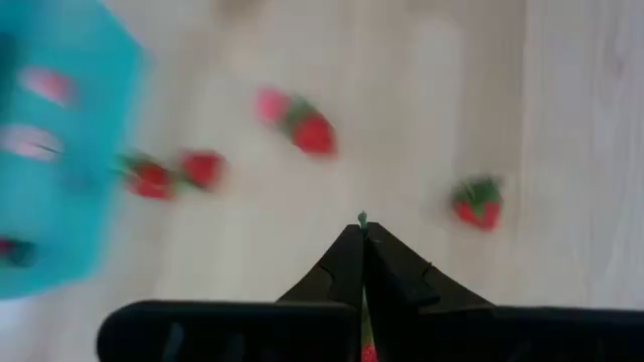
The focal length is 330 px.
Tell me if pixel (617, 335) is beyond 80 mm from the camera.
=> no
Tell me if pixel (112, 285) is beyond 490 mm from the camera.
=> no
Tell me if pixel (453, 73) is beyond 140 mm from the camera.
=> yes
Tell me if pixel (561, 253) is beyond 500 mm from the camera.
=> no
Tell me if pixel (118, 79) is beyond 200 mm from the camera.
=> yes
Tell me if pixel (474, 227) is beyond 200 mm from the camera.
=> yes
Give the depth of pixel (219, 238) relative to the camera. Use millimetres. No need to be exact.
=> 281
I'm wondering how far pixel (561, 253) is from pixel (219, 238). Use millimetres. No need to be exact.
=> 264
